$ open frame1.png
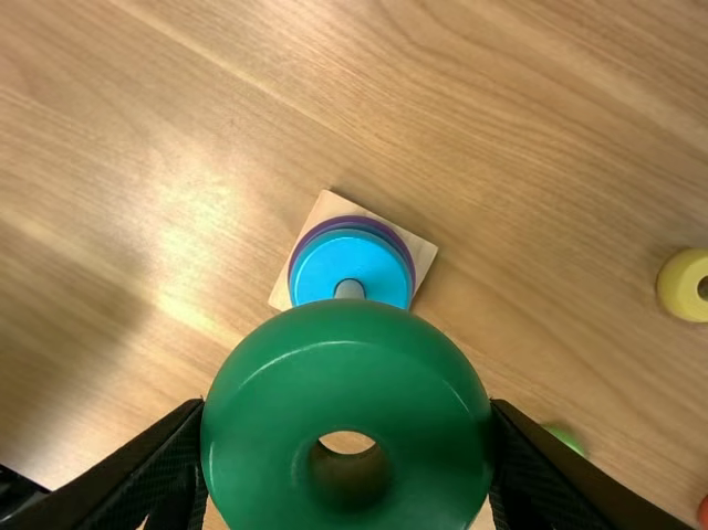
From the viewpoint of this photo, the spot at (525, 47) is 27.0 centimetres away.
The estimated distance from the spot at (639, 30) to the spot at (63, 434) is 48.6 centimetres.
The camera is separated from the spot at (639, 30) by 26.6 centimetres.
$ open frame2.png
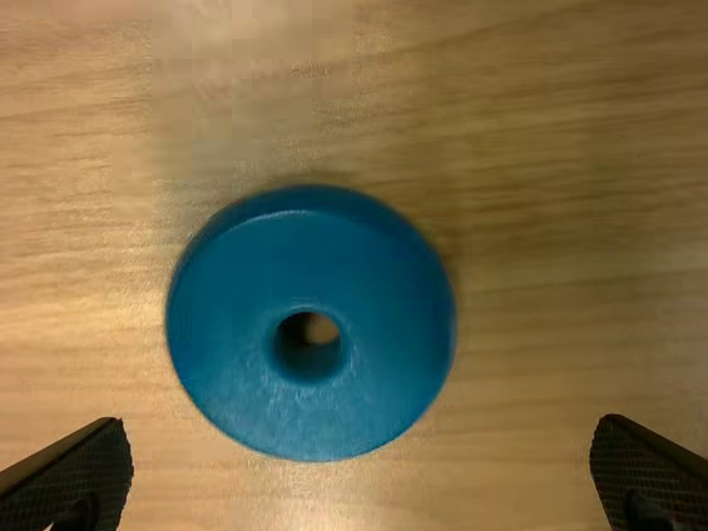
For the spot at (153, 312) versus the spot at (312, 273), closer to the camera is the spot at (312, 273).
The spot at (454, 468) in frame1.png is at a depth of 7.8 centimetres.
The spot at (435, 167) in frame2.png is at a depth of 11.2 centimetres.
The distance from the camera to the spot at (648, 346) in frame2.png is 12.5 centimetres.
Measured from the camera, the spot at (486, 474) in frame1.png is 7.9 centimetres away.
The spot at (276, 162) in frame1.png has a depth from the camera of 28.6 centimetres.
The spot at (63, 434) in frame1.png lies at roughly 32.1 centimetres from the camera.
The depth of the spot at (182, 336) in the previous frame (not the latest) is 30.6 centimetres.
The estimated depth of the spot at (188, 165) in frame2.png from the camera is 11.3 centimetres.
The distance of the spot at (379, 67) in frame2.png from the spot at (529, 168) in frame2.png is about 4.0 centimetres.
